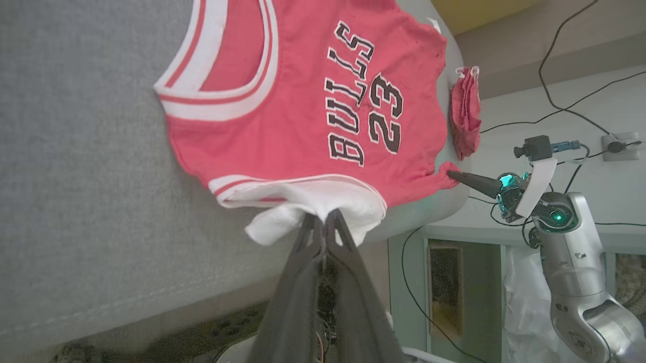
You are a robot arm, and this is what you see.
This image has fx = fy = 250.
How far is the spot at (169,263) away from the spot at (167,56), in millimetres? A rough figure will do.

131 mm

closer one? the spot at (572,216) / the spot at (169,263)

the spot at (169,263)

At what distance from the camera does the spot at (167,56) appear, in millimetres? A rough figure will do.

140 mm

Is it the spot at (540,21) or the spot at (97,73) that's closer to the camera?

the spot at (97,73)

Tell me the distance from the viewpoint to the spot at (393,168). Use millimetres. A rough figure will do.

349 mm

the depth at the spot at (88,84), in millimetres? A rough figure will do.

116 mm

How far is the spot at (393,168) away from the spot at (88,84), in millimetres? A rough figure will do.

321 mm

